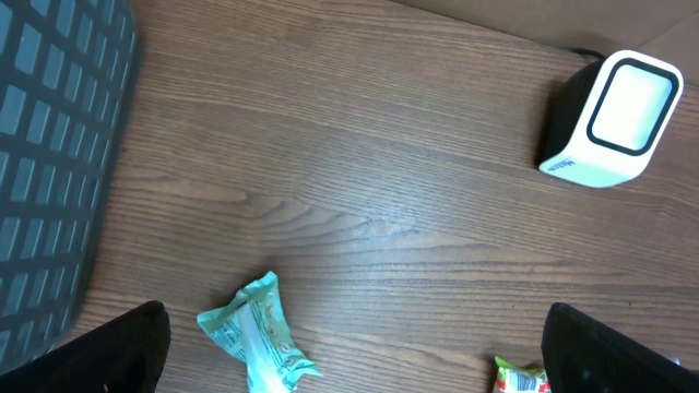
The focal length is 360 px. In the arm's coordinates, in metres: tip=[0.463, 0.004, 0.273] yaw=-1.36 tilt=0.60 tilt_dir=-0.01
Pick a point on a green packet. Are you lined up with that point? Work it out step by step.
Green packet: at (246, 326)
Where the gripper would land if it went straight down: (310, 263)
Offset right in the picture ≈ -0.056 m
Offset up in the picture ≈ -0.053 m
Picture right, in the arm's axes = (cos(yaw), sin(yaw)) = (cos(-1.36), sin(-1.36)) = (0.209, -0.978)
Picture up, in the arm's axes = (-sin(yaw), cos(yaw)) = (0.978, 0.209)
Move = offset right * picture right + offset up * picture up = -0.056 * (0.209, -0.978) + (-0.053) * (0.978, 0.209) = (-0.064, 0.044) m
Goal = tip + move = (0.463, 0.004) + (-0.064, 0.044) = (0.399, 0.048) m
Length of the move = sqrt((-0.064)^2 + 0.044^2) = 0.078 m
Lined up (within 0.02 m)? 0.078 >= 0.02, so no
